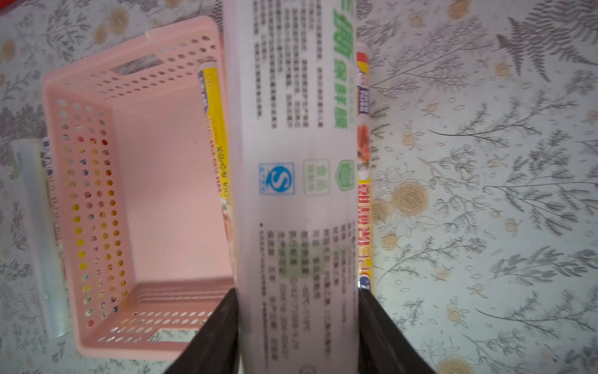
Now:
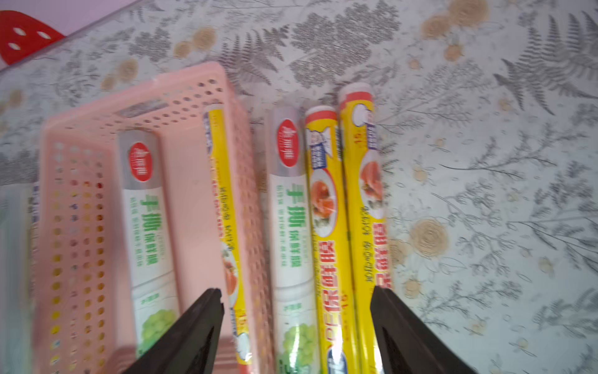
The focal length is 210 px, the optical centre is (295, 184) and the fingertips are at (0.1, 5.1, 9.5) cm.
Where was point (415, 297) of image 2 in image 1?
[392, 249]
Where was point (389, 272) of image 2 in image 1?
[368, 227]
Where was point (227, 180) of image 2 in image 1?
[223, 140]
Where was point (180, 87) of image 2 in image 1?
[174, 43]
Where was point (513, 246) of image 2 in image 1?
[485, 208]
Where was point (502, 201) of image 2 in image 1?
[483, 167]
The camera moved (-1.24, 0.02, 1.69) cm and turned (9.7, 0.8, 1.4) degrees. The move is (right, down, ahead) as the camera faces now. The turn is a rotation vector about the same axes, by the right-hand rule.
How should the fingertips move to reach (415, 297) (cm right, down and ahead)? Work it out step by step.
Match in image 1: (392, 249)
Lens distortion: small
Corrected for the turn = (392, 249) rotated by (-9.7, -0.8, -1.4) degrees = (397, 287)
Disparity in x = 397 - 415 = -18 px
Pixels from centre = 397 - 295 = 102 px
Depth = (focal length * move right - pixels from centre * move ahead) / disparity = (210 * (-1.24) - 102 * 1.69) / (-18) = (-260.4 - 172.38) / (-18) = -432.78 / (-18) = 24.0 cm
Right of the camera: about 13.8 cm
Down from the camera: about 12.1 cm
From the fingertips = (right, down, depth) - fingertips = (13.8, 12.1, 24.0) - (0.1, 5.1, 9.5) = (13.7, 7.0, 14.5) cm
Would the fingertips close on that exact spot? no
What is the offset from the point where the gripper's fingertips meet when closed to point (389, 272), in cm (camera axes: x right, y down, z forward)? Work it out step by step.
Match in image 1: (368, 227)
Lens distortion: small
Corrected for the turn = (368, 227) rotated by (-9.7, -0.8, -1.4) degrees = (370, 264)
Disparity in x = 370 - 389 = -19 px
Pixels from centre = 370 - 295 = 75 px
Depth = (focal length * move right - pixels from centre * move ahead) / disparity = (210 * (-1.24) - 75 * 1.69) / (-19) = (-260.4 - 126.75) / (-19) = -387.15 / (-19) = 20.4 cm
Right of the camera: about 9.1 cm
Down from the camera: about 8.0 cm
From the fingertips = (right, down, depth) - fingertips = (9.1, 8.0, 20.4) - (0.1, 5.1, 9.5) = (9.0, 2.9, 10.9) cm
Would the fingertips close on that exact spot? no
